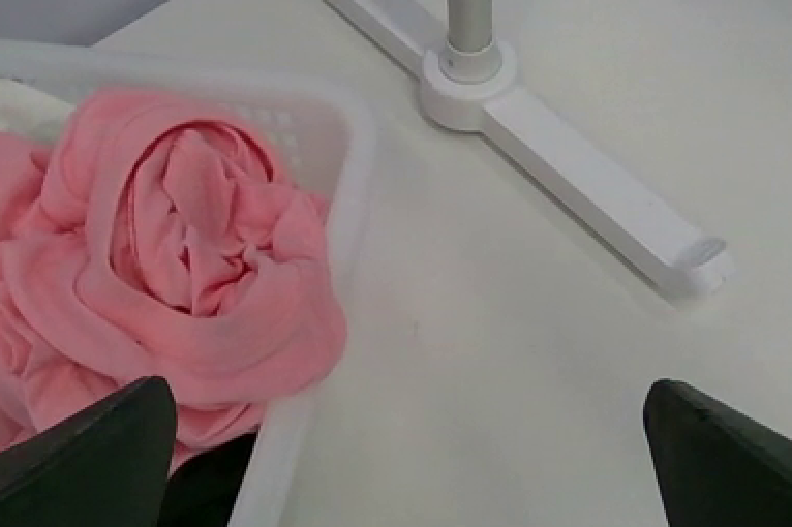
How much more must the gripper move forward for its fingers to be level with the white basket @ (315, 122) (cm)?
22.0 centimetres
How far is the white basket @ (315, 122) displaced sideways from the gripper fingers (cm)?
Left by 5.1 centimetres
